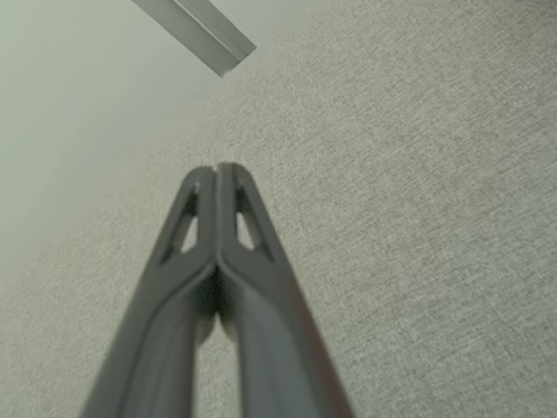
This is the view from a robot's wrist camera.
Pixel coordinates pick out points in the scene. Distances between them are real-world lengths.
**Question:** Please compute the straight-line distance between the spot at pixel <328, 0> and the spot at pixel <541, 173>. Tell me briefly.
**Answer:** Approximately 26.3 centimeters.

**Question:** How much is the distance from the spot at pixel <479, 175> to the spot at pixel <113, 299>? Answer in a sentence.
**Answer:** I get 25.1 centimeters.

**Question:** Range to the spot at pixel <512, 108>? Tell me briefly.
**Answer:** Estimated at 24.0 centimeters.

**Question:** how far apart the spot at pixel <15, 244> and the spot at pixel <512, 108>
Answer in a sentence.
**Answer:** They're about 97.6 centimeters apart.

